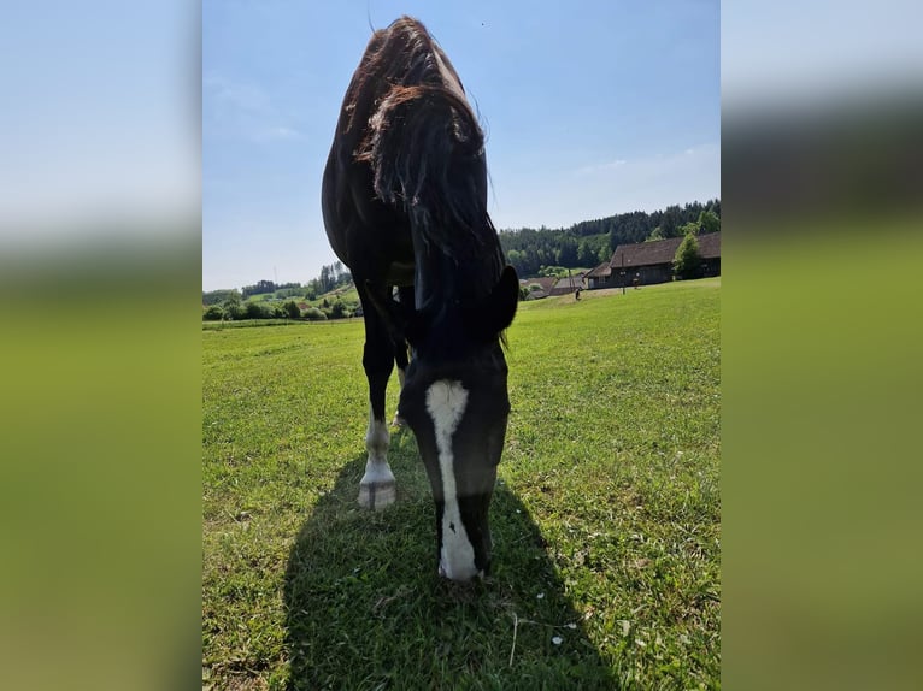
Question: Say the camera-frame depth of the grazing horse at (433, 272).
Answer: 1.37m

